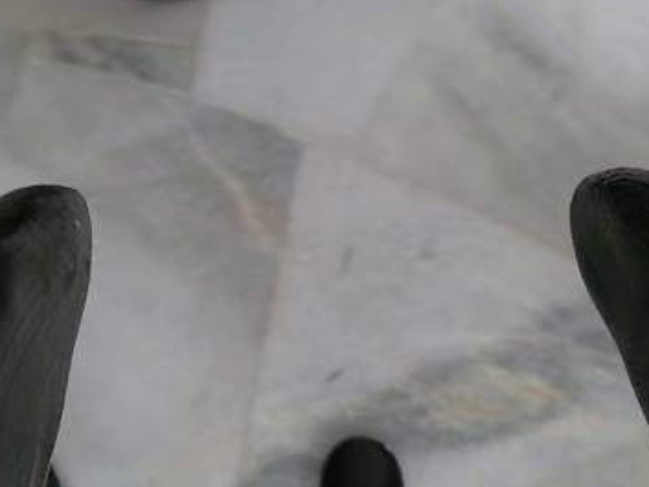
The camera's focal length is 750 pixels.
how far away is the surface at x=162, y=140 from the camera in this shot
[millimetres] Around 757mm.
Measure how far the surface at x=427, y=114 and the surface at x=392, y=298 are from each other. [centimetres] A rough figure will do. Around 19cm.
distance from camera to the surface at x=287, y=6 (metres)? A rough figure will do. Around 0.78m.
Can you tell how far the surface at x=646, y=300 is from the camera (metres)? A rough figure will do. Around 0.09m.
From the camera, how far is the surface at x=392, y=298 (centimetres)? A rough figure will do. Around 71cm.
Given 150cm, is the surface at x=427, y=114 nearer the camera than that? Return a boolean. True
